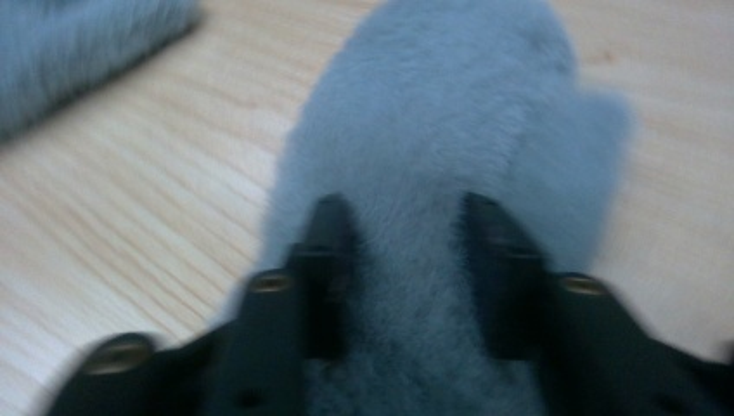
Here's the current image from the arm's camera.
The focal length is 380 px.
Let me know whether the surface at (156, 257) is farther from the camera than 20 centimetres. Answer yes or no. No
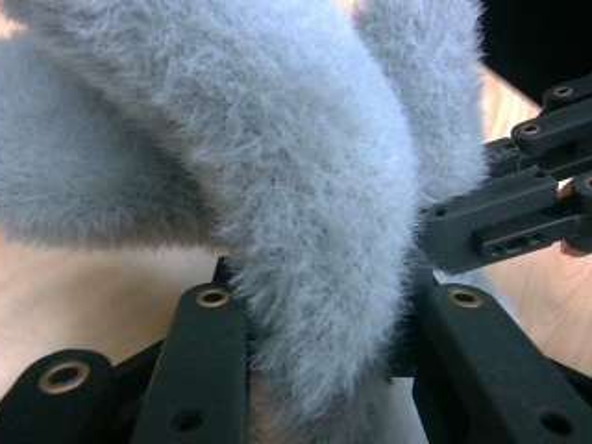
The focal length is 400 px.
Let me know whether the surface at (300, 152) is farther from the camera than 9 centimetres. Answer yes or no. No
